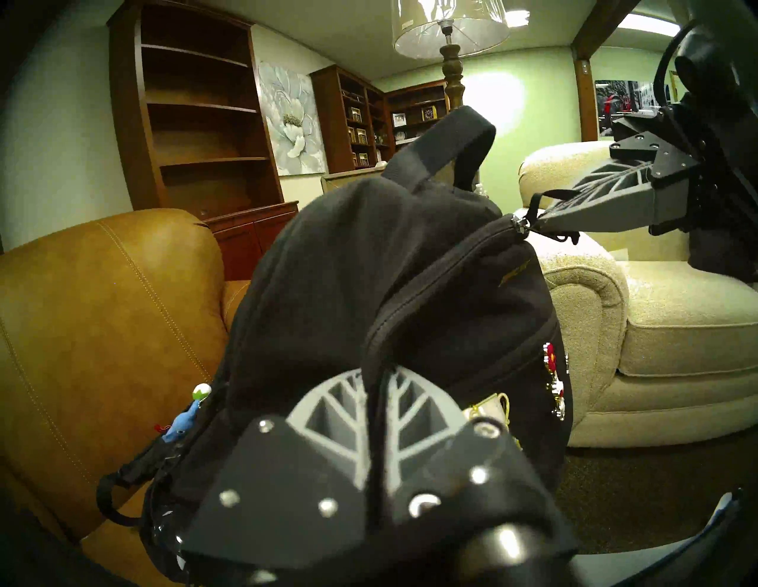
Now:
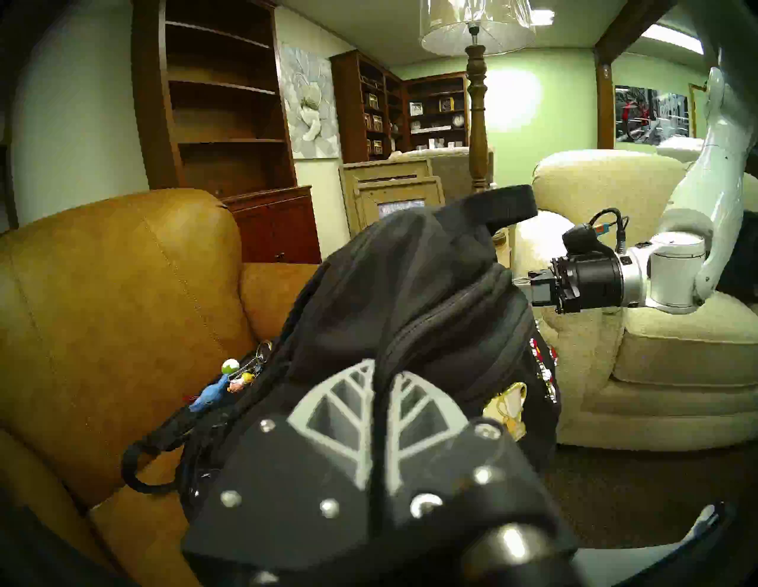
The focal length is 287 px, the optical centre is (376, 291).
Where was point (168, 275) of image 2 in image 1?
[143, 296]
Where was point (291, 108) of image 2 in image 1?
[274, 125]
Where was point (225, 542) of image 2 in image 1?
on the gripper
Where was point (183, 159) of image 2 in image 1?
[166, 182]
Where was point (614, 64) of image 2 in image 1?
[592, 59]
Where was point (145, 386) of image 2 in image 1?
[122, 414]
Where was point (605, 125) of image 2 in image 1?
[588, 123]
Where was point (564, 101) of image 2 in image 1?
[545, 101]
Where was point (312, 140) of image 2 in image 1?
[297, 156]
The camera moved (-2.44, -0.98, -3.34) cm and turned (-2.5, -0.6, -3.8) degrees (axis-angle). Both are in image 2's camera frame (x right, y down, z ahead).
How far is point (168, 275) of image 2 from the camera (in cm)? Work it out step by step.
In image 1: (143, 296)
Lens distortion: too large to triangulate
Estimated depth ~ 54.1 cm
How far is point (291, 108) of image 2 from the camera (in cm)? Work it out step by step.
In image 1: (274, 125)
Lens distortion: too large to triangulate
Estimated depth ~ 227.2 cm
